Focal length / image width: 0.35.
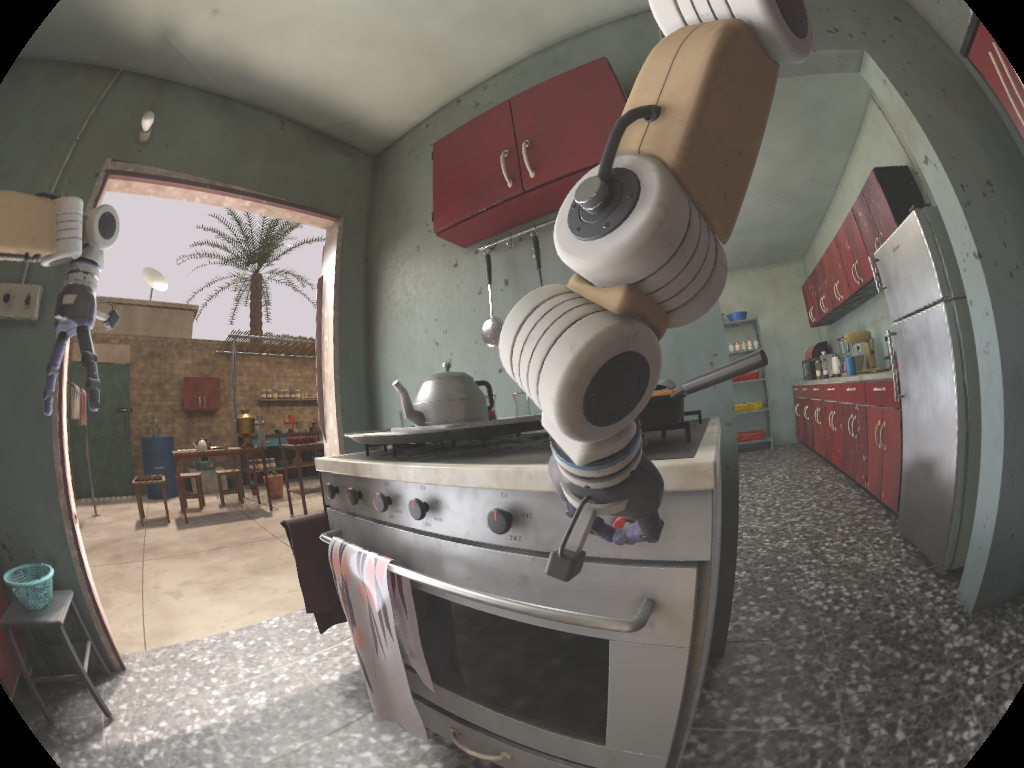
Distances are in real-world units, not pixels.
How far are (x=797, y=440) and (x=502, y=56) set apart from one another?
5.331 meters

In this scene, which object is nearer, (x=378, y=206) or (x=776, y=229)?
(x=378, y=206)

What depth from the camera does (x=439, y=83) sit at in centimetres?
134.7

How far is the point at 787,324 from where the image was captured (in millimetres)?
3915

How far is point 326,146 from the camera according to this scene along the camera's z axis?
5.029 ft

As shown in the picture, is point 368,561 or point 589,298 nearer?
point 589,298

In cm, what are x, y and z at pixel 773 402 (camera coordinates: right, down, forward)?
(363.1, 25.7, 404.2)

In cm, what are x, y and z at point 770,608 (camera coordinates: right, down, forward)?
(100.0, 86.9, 93.2)

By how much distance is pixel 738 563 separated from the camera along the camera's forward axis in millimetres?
1372

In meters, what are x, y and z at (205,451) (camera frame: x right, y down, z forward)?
(-3.102, 0.683, 2.638)

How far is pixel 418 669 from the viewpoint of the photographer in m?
0.517

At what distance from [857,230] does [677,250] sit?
2.933 metres

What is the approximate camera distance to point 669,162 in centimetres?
12.3

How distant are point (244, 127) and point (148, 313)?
751.3 cm

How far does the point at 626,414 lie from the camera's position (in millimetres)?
171

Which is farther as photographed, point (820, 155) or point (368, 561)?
point (820, 155)

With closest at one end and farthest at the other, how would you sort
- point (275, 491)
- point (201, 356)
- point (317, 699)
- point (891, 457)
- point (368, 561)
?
point (368, 561), point (317, 699), point (891, 457), point (275, 491), point (201, 356)

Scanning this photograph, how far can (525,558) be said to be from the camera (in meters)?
0.431

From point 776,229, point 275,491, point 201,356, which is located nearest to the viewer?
point 776,229

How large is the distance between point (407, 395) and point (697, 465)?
0.556 m

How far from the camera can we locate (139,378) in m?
3.340

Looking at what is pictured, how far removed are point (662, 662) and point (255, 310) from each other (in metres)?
10.396

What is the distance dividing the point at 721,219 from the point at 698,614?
16.24 inches
